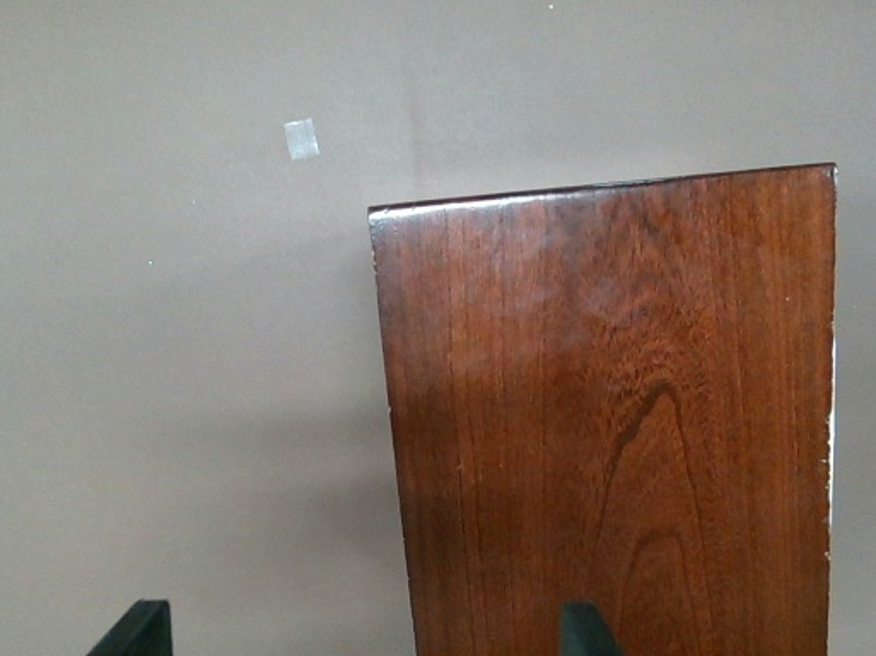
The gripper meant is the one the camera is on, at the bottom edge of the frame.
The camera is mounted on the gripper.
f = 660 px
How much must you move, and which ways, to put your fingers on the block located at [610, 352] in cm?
Right by 12.4cm / up by 5.8cm / forward by 21.4cm.
